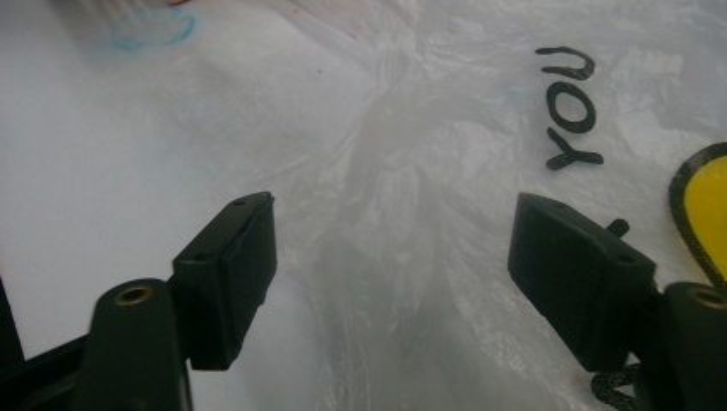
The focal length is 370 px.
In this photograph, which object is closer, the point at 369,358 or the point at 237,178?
the point at 369,358

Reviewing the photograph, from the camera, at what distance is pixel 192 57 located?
0.678 ft

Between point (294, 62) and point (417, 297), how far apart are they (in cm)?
14.3

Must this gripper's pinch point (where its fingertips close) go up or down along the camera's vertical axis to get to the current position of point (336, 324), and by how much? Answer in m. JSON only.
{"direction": "down", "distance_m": 0.035}

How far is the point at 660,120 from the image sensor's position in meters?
0.174

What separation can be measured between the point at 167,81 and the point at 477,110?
16.1 centimetres

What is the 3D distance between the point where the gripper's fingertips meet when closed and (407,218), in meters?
0.038

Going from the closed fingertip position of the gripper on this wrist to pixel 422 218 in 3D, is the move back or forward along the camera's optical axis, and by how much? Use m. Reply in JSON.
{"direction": "forward", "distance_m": 0.037}

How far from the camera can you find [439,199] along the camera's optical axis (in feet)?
0.505

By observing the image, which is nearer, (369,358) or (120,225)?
(369,358)

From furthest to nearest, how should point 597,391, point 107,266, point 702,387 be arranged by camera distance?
point 107,266 → point 597,391 → point 702,387

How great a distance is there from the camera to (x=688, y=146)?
0.165 metres

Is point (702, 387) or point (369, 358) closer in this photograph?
point (702, 387)

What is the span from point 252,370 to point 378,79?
0.481 feet

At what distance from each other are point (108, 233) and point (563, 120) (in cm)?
20.4

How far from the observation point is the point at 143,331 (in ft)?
0.183

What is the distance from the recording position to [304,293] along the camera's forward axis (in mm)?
134

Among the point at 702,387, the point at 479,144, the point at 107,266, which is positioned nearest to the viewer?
the point at 702,387

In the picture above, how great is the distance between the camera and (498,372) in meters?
0.119

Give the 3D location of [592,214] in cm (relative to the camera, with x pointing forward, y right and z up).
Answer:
(14.8, 9.2, -0.4)

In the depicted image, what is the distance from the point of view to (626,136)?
0.557 ft

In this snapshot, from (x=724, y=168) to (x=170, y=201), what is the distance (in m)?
0.236

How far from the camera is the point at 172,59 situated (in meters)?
0.206

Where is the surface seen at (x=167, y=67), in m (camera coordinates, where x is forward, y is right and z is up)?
(0.202, -0.107, 0.075)

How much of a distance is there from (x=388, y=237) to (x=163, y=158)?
10.8 centimetres

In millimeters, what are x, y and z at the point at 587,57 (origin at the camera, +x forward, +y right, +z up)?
(199, 121, 80)

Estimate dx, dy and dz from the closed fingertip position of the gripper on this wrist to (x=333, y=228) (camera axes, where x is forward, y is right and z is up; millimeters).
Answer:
(36, -20, -3)
